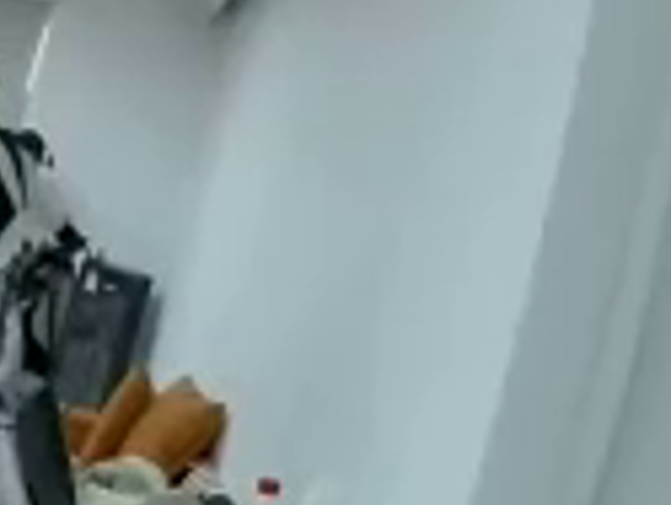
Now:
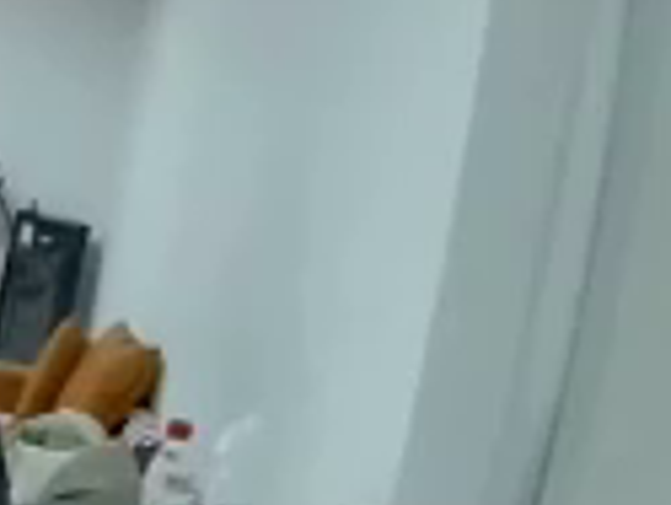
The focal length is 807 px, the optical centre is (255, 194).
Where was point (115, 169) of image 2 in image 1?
[184, 222]
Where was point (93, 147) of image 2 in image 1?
[164, 199]
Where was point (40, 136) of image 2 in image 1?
[112, 186]
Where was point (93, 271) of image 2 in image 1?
[153, 320]
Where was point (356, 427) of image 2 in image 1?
[422, 493]
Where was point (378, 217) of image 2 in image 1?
[452, 308]
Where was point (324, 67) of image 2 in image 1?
[406, 163]
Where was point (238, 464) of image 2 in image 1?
out of view
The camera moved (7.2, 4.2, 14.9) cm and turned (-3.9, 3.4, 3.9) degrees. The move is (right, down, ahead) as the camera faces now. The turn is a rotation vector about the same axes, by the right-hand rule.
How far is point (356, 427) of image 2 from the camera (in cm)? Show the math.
Same point in image 1: (422, 493)
Lens distortion: too large to triangulate
Depth ≈ 102.9 cm
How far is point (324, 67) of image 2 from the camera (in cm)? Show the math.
Same point in image 1: (406, 163)
Lens distortion: small
With the camera's turn undone = (406, 163) rotated by (3.9, -3.4, -3.9) degrees = (353, 100)
Shift in y = 100 - 67 = 33 px
Pixels from centre = 100 - 194 = -94 px
Depth = (focal length · move down - pixels from centre · move ahead) / shift = (807 · 4.2 - (-94) · 14.9) / 33 = (3389.4 - (-1400.6)) / 33 = 4790 / 33 = 145.2 cm
